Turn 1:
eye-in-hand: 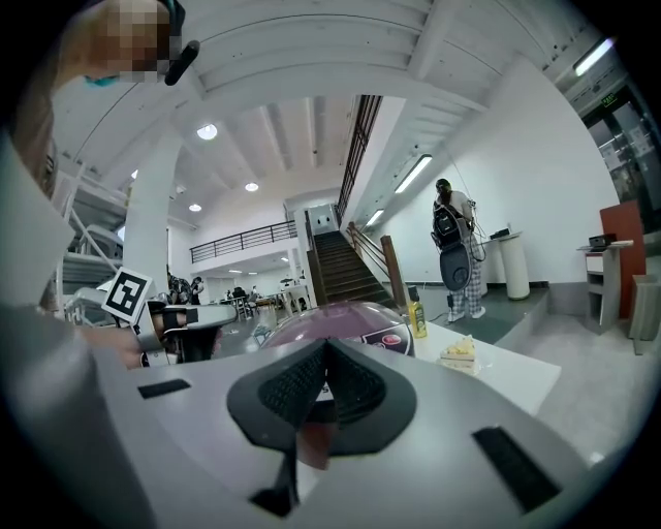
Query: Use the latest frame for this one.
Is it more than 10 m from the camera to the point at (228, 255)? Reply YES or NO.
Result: NO
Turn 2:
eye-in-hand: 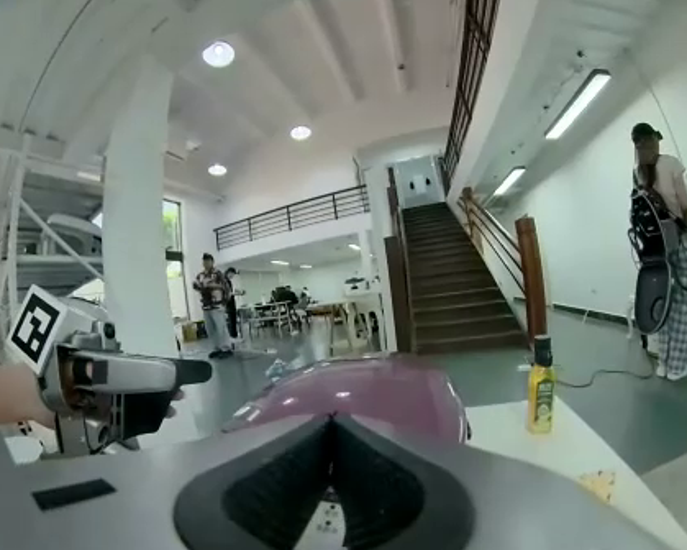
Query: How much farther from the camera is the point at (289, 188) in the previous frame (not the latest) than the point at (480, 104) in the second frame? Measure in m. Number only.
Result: 4.72
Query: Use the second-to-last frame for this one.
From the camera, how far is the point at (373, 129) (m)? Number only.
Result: 1.90
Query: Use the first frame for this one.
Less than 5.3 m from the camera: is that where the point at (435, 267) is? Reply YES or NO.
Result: YES
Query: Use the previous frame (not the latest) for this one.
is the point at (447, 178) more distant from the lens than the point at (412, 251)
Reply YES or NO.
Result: NO
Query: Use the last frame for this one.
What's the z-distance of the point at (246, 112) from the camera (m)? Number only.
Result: 6.11
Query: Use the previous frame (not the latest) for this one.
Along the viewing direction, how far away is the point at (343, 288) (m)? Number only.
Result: 3.35
